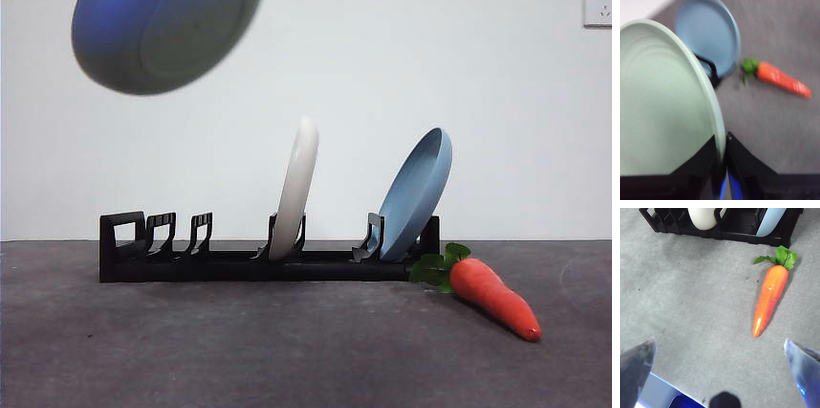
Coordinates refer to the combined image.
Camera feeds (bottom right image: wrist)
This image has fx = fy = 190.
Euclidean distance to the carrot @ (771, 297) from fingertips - 23.0 cm
